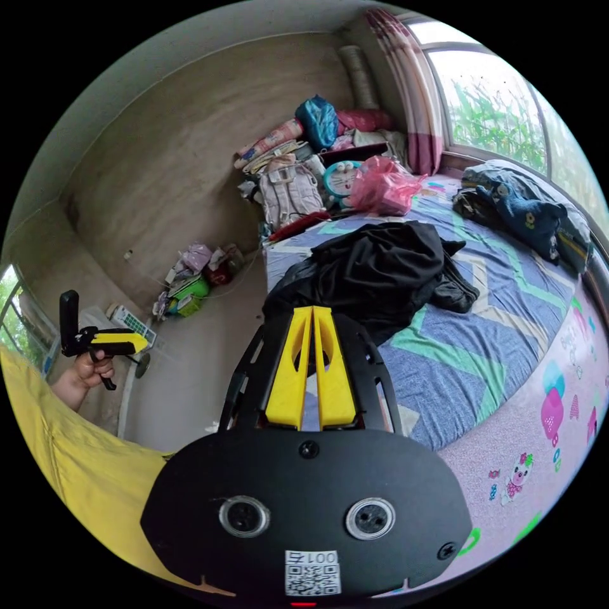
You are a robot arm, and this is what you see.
* **the surface at (203, 297)–the surface at (199, 420) distance:** 5.4 feet
* **distance camera to the surface at (199, 420):** 4.0 feet
* **the surface at (431, 264) distance from viewpoint:** 1.4 feet
* **range to the surface at (188, 380):** 5.0 feet
* **the surface at (242, 299) camera depth:** 6.6 feet
* **camera range to the surface at (203, 297):** 7.5 feet
* **the surface at (199, 341) camera depth:** 6.0 feet
